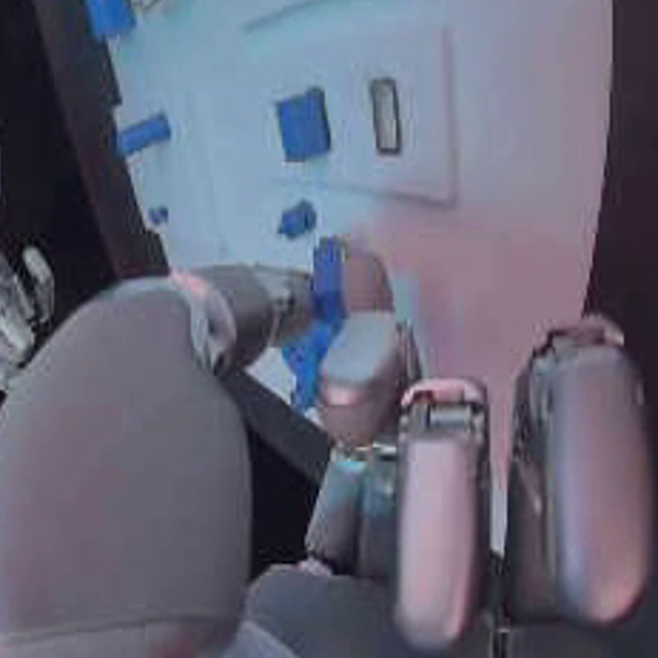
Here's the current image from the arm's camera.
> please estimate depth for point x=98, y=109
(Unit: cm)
38.1 cm
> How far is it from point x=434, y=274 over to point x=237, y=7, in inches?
5.5 in
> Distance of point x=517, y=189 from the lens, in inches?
4.8 in
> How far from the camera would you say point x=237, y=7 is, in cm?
16.3 cm
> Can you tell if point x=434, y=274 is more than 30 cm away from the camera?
no
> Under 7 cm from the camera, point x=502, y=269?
no
